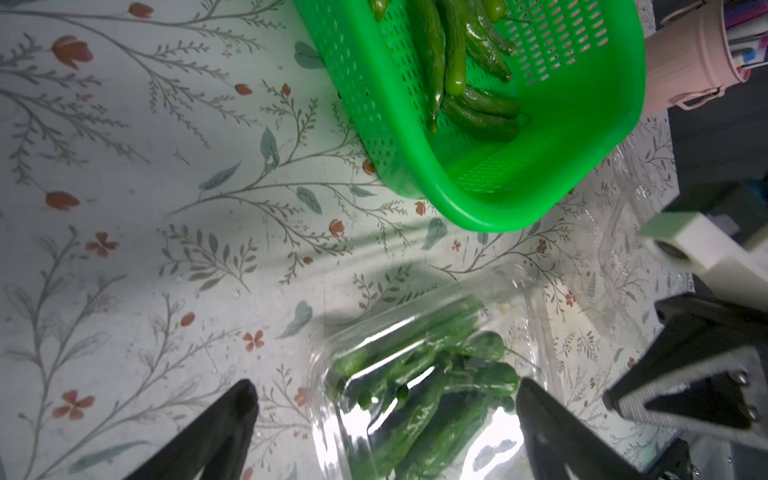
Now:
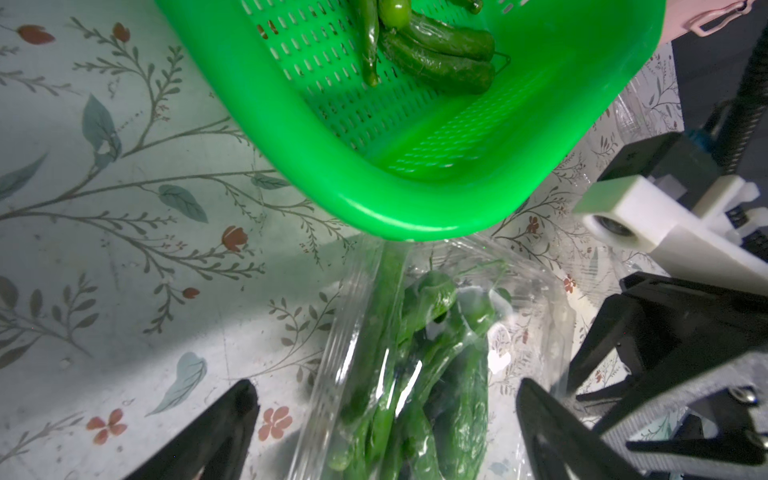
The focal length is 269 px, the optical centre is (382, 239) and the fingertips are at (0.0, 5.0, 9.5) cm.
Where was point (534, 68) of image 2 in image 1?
[549, 128]
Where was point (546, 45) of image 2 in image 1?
[559, 112]
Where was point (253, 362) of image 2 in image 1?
[339, 315]
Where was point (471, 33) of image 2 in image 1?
[504, 99]
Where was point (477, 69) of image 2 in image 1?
[507, 124]
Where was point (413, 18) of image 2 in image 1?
[465, 88]
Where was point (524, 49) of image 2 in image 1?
[542, 113]
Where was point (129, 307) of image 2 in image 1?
[273, 264]
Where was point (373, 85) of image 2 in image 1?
[433, 131]
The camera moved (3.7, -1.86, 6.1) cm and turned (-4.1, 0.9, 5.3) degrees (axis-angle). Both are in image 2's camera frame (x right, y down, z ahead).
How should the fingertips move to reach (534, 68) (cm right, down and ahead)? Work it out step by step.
In image 1: (549, 128)
Lens distortion: small
With the camera's turn undone = (549, 128) rotated by (4.1, -0.9, -5.3) degrees = (537, 91)
Shift in y = 91 − 68 = 23 px
Pixels from centre = 91 − 239 = -148 px
Depth = (focal length × move down − pixels from centre × move ahead) / shift = (269 × (-1.86) − (-148) × 6.1) / 23 = (-500.34 − (-902.8)) / 23 = 402.46 / 23 = 17.5 cm
Right of the camera ≈ 9.9 cm
Down from the camera ≈ -10.4 cm
Offset = (right, down, depth) − fingertips = (9.9, -10.4, 17.5) − (0.0, 5.0, 9.5) = (9.9, -15.4, 8.0) cm
Between the fingers? no
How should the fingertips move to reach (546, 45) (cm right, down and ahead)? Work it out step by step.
In image 1: (559, 112)
Lens distortion: small
With the camera's turn undone = (559, 112) rotated by (4.1, -0.9, -5.3) degrees = (546, 73)
Shift in y = 73 − 45 = 28 px
Pixels from centre = 73 − 239 = -166 px
Depth = (focal length × move down − pixels from centre × move ahead) / shift = (269 × (-1.86) − (-166) × 6.1) / 28 = (-500.34 − (-1012.6)) / 28 = 512.26 / 28 = 18.3 cm
Right of the camera ≈ 11.2 cm
Down from the camera ≈ -12.4 cm
Offset = (right, down, depth) − fingertips = (11.2, -12.4, 18.3) − (0.0, 5.0, 9.5) = (11.2, -17.4, 8.8) cm
Between the fingers? no
